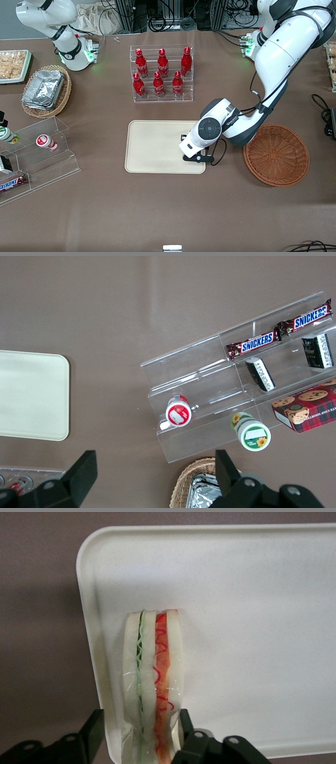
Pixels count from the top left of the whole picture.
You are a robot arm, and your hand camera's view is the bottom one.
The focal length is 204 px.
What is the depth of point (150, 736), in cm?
15.1
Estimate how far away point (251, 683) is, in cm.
23.4
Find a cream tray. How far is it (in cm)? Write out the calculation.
Pixel: (252, 644)
Edges: (205, 525), (209, 729)
Size in pixels = √((209 − 205)² + (729 − 525)²) = 204 px
Actual size ≈ 22.4 cm
Depth = focal length × actual size ÷ size in pixels = 204 × 22.4 ÷ 204 = 22.4 cm
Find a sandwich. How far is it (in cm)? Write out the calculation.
Pixel: (152, 680)
Edges: (123, 686), (183, 687)
Size in pixels = √((183 − 123)² + (687 − 686)²) = 60 px
Actual size ≈ 4.4 cm
Depth = focal length × actual size ÷ size in pixels = 204 × 4.4 ÷ 60 = 15.0 cm
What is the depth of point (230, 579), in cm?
19.3
